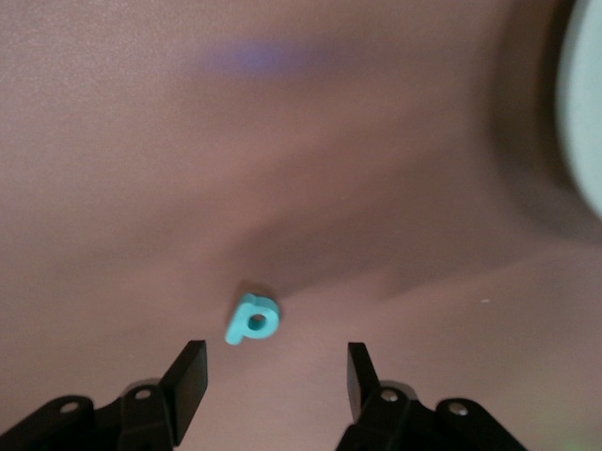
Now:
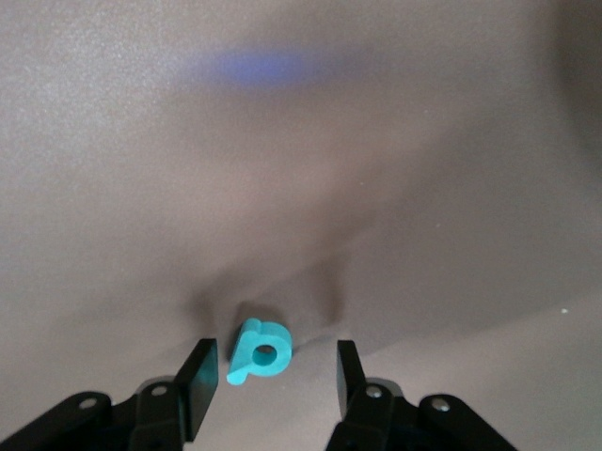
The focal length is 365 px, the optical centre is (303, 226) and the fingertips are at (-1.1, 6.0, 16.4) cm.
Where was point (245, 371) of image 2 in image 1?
[241, 334]
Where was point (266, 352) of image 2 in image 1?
[258, 320]
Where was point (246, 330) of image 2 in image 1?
[243, 302]
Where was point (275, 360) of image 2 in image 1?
[265, 326]
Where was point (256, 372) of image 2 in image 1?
[249, 335]
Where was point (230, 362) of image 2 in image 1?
[228, 326]
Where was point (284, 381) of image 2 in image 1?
[271, 342]
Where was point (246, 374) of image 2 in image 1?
[242, 336]
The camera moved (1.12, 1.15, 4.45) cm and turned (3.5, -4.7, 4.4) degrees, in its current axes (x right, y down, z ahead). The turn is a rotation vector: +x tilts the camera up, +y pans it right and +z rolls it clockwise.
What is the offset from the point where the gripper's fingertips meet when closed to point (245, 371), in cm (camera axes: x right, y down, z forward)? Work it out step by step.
In image 1: (241, 334)
Lens distortion: small
Without the rotation = (241, 334) rotated by (-3.5, 4.7, -4.4) degrees = (280, 361)
Parallax in x = 280 - 245 = 35 px
Pixels from centre = 280 - 303 = -23 px
Depth = (focal length * move right - pixels from centre * move ahead) / parallax = (365 * 1.12 - (-23) * 4.45) / 35 = (408.8 - (-102.35)) / 35 = 511.15 / 35 = 14.6 cm
Right of the camera = (x - centre x) * depth / focal length = (245 - 303) * 14.6 / 365 = -2.3 cm
Down from the camera = (y - centre y) * depth / focal length = (371 - 226) * 14.6 / 365 = 5.8 cm
Offset = (right, down, depth) - fingertips = (-2.3, 5.8, 14.6) - (-1.1, 6.0, 16.4) = (-1.2, -0.2, -1.8) cm
Is that point where the fingertips would close? yes
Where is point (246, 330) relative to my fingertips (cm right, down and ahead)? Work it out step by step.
In image 1: (243, 302)
Lens distortion: small
Without the rotation = (243, 302) rotated by (-3.5, 4.7, -4.4) degrees = (280, 328)
Parallax in x = 280 - 246 = 34 px
Pixels from centre = 280 - 303 = -23 px
Depth = (focal length * move right - pixels from centre * move ahead) / parallax = (365 * 1.12 - (-23) * 4.45) / 34 = (408.8 - (-102.35)) / 34 = 511.15 / 34 = 15.0 cm
Right of the camera = (x - centre x) * depth / focal length = (246 - 303) * 15.0 / 365 = -2.3 cm
Down from the camera = (y - centre y) * depth / focal length = (330 - 226) * 15.0 / 365 = 4.3 cm
Offset = (right, down, depth) - fingertips = (-2.3, 4.3, 15.0) - (-1.1, 6.0, 16.4) = (-1.2, -1.7, -1.4) cm
Is that point where the fingertips would close? no
